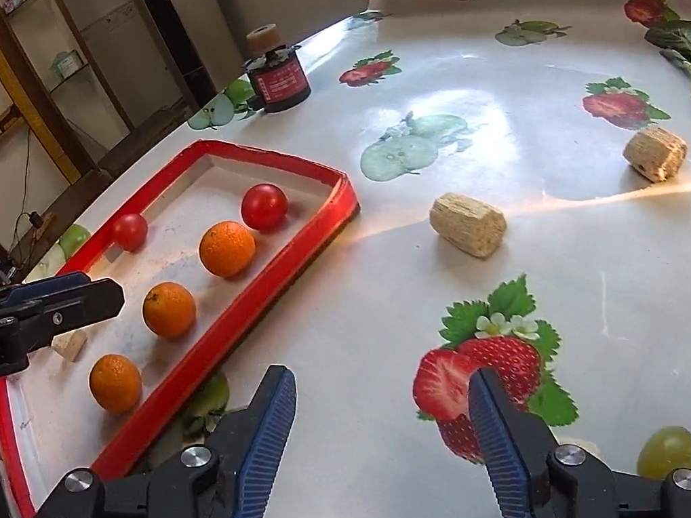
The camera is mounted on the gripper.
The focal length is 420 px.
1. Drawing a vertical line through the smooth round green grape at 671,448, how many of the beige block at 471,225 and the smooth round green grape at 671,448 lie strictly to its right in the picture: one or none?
none
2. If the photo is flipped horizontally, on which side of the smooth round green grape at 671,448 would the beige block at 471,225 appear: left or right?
right
